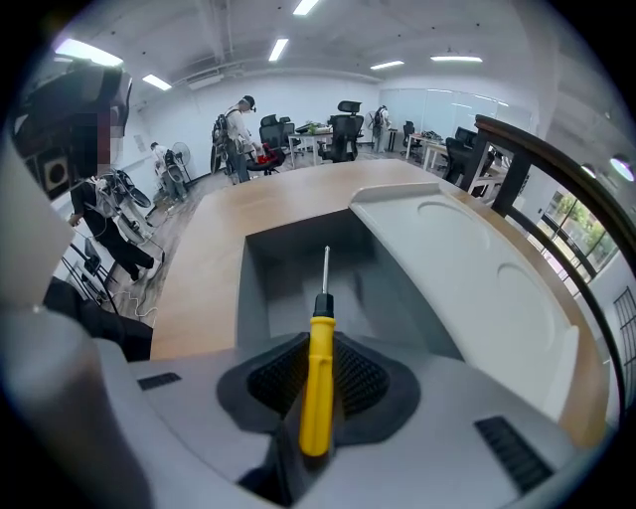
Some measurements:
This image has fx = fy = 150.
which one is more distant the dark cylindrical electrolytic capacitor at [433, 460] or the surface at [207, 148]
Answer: I can't answer that: there isn't a dark cylindrical electrolytic capacitor in the photo.
How far would I have to move to get from the surface at [261, 211] to the open grey box at [274, 273] in a straight line in inches? Round it.
Answer: Just about 7 inches.
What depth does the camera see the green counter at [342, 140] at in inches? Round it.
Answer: There isn't a green counter in this view.
When you look at this photo, can you tell me which of the two, the surface at [318, 231] or the surface at [372, 358], is positioned farther away from the camera that took it?
Answer: The surface at [318, 231] is the farther one.
How far is the screwdriver from me, looking through this camera in inches? Round it.
Answer: Approximately 4 inches.
